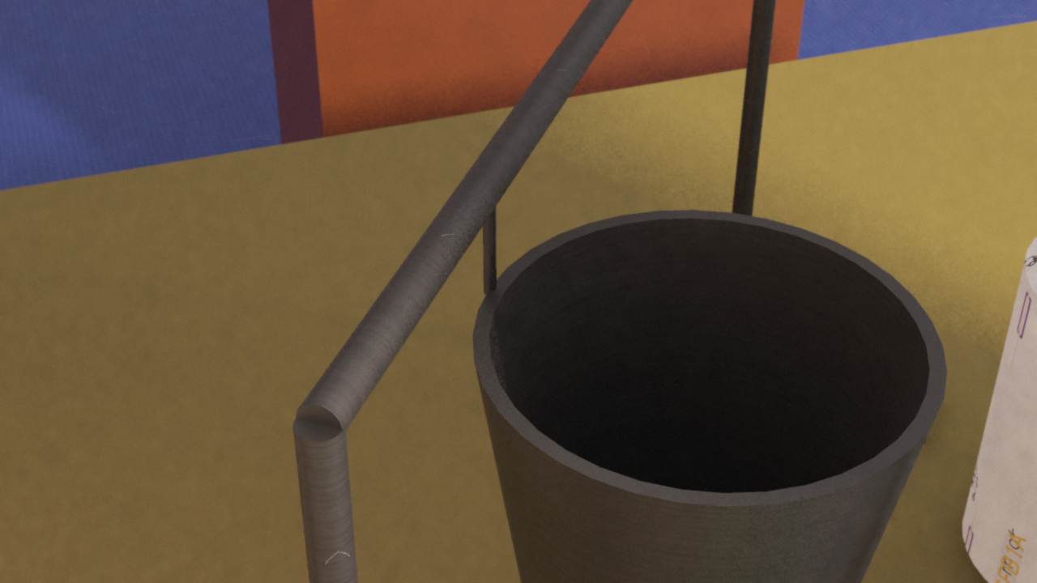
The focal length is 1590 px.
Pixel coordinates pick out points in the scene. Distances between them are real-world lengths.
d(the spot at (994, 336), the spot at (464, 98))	91 cm
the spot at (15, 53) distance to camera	213 cm
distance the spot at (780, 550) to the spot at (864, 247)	46 cm
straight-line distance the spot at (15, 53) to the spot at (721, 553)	203 cm
